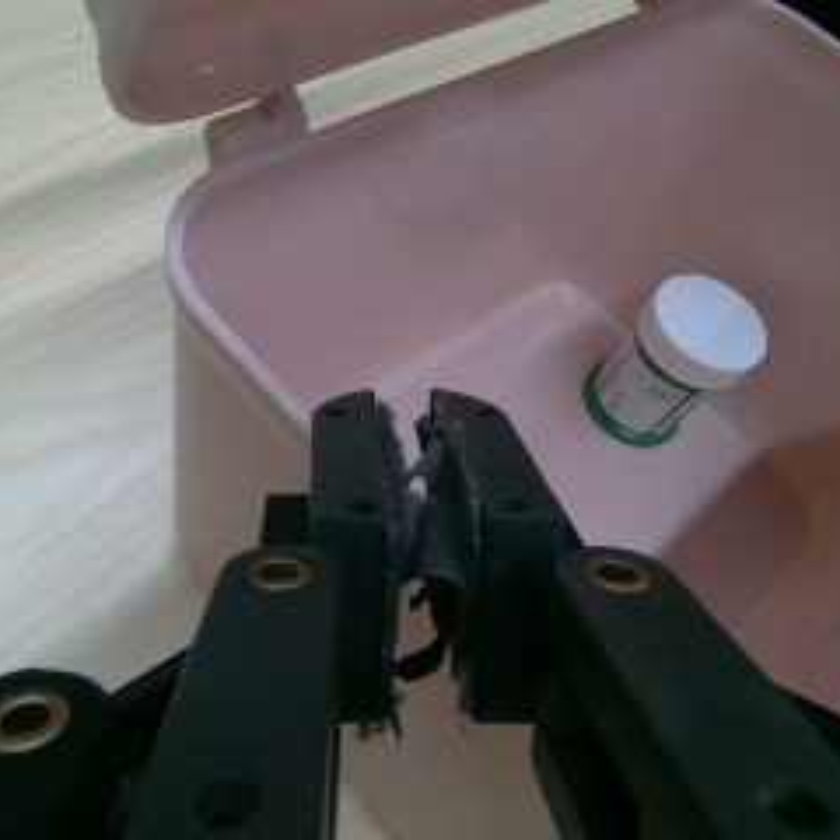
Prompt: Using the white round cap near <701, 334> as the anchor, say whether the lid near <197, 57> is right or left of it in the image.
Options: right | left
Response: left

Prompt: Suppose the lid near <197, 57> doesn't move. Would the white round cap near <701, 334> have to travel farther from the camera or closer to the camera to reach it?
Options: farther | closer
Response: closer

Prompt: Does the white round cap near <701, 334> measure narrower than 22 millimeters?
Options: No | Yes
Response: No

